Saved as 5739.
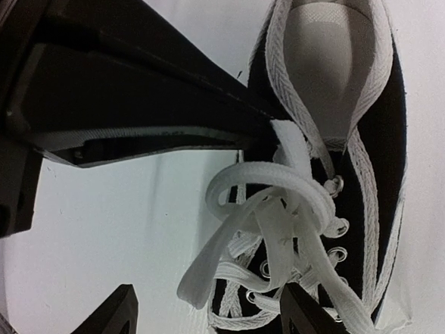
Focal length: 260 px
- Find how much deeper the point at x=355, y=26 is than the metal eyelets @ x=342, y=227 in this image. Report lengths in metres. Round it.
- 0.03 m
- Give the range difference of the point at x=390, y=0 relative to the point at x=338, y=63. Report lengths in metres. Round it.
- 0.02 m
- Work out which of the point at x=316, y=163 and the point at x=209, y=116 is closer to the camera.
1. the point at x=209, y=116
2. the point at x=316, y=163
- 1
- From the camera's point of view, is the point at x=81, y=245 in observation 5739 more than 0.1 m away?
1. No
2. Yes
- 2
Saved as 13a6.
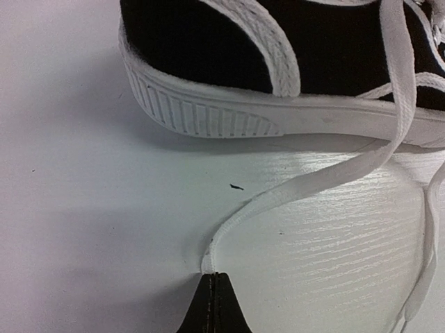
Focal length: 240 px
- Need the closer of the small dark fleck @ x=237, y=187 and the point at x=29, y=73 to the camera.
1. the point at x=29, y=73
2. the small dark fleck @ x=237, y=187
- 2
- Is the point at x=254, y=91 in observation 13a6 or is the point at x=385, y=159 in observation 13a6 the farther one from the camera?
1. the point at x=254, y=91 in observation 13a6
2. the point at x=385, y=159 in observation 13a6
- 2
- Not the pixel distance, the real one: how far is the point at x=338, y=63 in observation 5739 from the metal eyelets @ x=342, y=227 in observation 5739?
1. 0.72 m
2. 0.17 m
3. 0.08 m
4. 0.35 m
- 3
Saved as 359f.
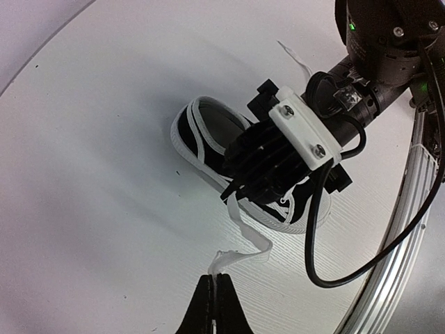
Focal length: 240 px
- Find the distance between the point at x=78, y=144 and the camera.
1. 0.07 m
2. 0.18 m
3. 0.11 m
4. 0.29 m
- 4
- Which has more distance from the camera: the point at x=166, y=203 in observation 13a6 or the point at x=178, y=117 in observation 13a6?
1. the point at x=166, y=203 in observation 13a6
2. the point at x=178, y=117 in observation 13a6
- 1
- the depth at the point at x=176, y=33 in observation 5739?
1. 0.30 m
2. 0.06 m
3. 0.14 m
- 2
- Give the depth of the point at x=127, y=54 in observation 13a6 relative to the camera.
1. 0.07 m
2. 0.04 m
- 1
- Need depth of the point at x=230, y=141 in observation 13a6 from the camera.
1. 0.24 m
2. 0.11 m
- 2
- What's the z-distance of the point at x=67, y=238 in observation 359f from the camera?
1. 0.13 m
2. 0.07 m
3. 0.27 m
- 3
